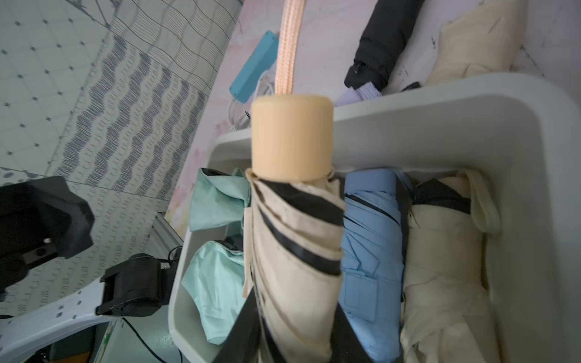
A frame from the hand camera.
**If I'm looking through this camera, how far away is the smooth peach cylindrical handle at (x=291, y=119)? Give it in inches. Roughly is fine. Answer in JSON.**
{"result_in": 2}

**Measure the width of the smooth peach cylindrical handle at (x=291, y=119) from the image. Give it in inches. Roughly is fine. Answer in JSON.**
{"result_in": 1}

